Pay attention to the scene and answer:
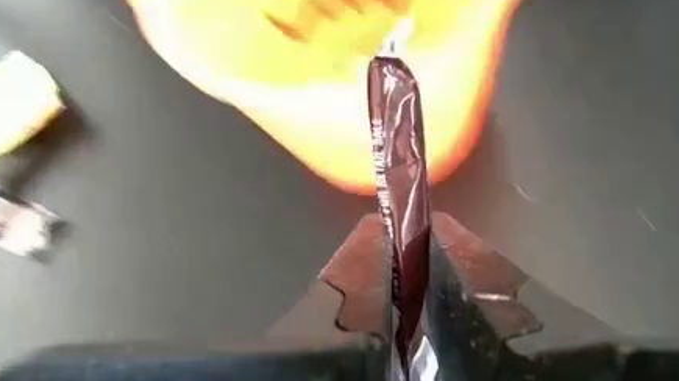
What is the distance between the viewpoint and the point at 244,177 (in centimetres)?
28.7

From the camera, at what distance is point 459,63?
0.513ft

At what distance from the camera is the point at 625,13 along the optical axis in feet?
0.873

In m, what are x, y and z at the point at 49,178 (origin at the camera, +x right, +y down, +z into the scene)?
(-0.182, -0.008, 0.322)

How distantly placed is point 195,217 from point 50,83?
0.166 m

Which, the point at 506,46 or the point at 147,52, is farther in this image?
the point at 147,52

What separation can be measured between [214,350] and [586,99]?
0.857ft

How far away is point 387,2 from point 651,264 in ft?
0.625

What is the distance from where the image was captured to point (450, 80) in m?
0.163

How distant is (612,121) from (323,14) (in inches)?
6.46

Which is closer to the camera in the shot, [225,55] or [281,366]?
[281,366]

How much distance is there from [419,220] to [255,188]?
0.639ft

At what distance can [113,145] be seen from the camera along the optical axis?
32.0cm

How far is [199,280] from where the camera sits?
0.269 metres

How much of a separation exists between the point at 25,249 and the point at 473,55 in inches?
10.67

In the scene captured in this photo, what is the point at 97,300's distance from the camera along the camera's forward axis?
27.9cm

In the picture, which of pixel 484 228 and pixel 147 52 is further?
pixel 147 52

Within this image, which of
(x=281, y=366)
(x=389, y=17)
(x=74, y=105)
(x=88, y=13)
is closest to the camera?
(x=281, y=366)

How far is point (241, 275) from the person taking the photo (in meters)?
0.264

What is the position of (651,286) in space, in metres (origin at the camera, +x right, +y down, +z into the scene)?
(0.132, 0.041, 0.213)

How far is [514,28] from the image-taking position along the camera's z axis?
0.920 feet

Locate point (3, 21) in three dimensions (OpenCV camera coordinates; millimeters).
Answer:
(-267, -135, 401)

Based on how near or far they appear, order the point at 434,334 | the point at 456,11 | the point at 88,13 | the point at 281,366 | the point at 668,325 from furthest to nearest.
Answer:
1. the point at 88,13
2. the point at 456,11
3. the point at 668,325
4. the point at 434,334
5. the point at 281,366
